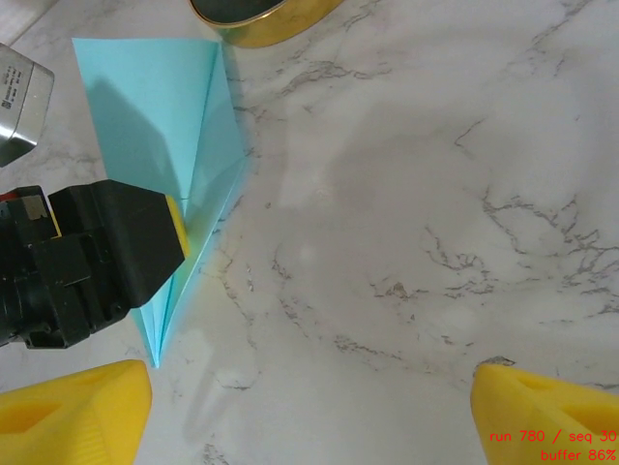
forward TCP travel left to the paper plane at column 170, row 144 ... 163 millimeters.
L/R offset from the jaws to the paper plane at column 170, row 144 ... Left by 87 millimeters.
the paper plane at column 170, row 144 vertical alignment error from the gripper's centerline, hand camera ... Up by 26 millimeters.
